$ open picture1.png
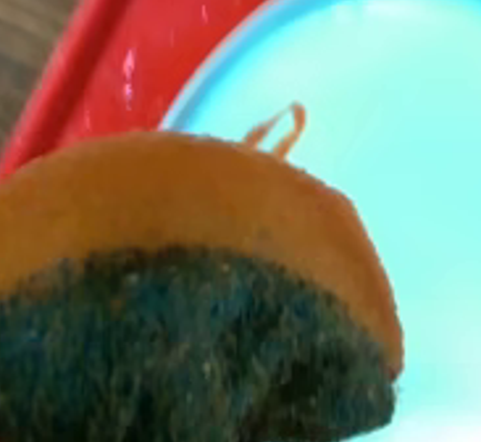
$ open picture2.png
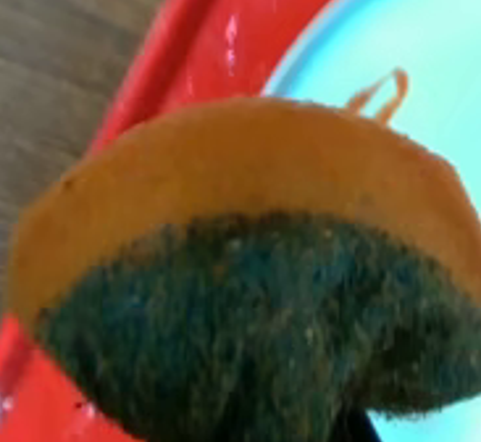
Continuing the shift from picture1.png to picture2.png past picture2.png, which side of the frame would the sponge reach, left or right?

Right.

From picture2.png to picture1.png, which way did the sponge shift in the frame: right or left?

Left.

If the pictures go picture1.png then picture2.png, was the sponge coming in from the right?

No.

